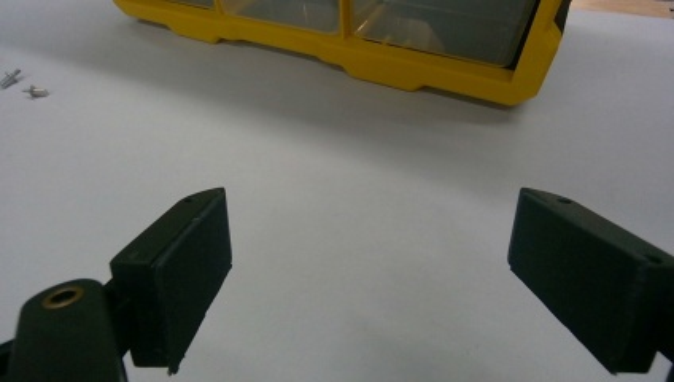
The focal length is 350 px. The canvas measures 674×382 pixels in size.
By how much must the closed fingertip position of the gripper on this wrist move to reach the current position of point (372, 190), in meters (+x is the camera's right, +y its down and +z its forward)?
(0.012, -0.007, 0.086)

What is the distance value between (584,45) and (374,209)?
236 millimetres

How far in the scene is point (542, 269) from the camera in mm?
84

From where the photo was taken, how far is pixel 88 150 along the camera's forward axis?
0.24m

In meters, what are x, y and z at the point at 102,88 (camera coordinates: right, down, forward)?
(-0.194, -0.085, 0.285)

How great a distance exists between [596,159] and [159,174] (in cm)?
26.5

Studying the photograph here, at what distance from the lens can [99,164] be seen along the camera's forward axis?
0.23 m

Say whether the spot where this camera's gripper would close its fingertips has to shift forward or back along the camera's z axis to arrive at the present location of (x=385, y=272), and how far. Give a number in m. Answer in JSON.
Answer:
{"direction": "forward", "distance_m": 0.053}

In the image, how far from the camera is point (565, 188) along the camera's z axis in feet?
0.62

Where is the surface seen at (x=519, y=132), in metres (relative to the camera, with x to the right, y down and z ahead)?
(0.116, -0.037, 0.218)

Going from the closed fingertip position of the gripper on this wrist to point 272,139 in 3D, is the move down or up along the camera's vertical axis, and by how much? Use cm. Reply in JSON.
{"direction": "up", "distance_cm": 4.1}

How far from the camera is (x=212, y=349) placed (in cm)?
14.8

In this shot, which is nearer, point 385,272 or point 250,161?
point 385,272

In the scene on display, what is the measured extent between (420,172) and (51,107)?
289 mm

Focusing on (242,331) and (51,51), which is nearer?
(242,331)

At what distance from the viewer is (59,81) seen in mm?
295

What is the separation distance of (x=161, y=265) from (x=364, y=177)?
5.92 inches

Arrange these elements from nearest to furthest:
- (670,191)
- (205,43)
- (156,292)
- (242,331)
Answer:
(156,292) < (242,331) < (670,191) < (205,43)

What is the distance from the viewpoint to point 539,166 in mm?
201

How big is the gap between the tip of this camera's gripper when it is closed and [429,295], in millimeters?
69

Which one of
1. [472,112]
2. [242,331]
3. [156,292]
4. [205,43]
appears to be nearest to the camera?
[156,292]

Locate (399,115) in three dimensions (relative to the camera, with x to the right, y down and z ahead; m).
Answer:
(0.044, -0.052, 0.237)

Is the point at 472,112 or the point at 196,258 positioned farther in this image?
the point at 472,112

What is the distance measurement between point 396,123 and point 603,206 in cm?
12.5

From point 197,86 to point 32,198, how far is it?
0.437 feet

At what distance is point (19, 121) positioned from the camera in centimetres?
26.3

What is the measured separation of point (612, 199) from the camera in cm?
18.2
